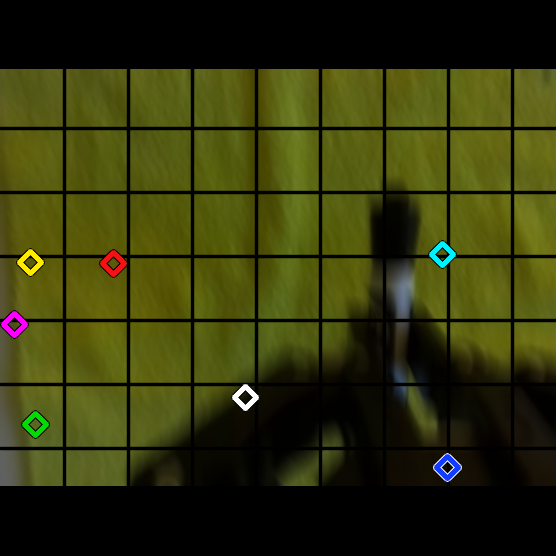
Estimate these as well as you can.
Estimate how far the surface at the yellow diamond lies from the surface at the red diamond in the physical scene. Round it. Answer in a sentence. distance from the surface at the red diamond to the surface at the yellow diamond is roughly 4cm
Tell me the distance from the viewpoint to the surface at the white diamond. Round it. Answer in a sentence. In this image, the depth of the surface at the white diamond is roughly 11cm.
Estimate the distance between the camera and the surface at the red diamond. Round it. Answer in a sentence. In camera coordinates, the surface at the red diamond has a depth of 24cm.
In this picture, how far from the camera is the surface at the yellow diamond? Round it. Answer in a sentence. The surface at the yellow diamond is at a depth of 24cm.
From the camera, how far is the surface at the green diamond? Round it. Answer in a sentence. The surface at the green diamond sits 25cm from the camera.
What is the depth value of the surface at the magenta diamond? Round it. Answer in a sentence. The camera is separated from the surface at the magenta diamond by 24cm.
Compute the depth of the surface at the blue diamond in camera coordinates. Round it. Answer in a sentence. The surface at the blue diamond has a depth from the camera of 8cm.
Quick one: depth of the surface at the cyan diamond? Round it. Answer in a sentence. Along the camera's viewing axis, the surface at the cyan diamond is 22cm out.
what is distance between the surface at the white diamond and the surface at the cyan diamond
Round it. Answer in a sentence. From the surface at the white diamond to the surface at the cyan diamond it is 16cm.
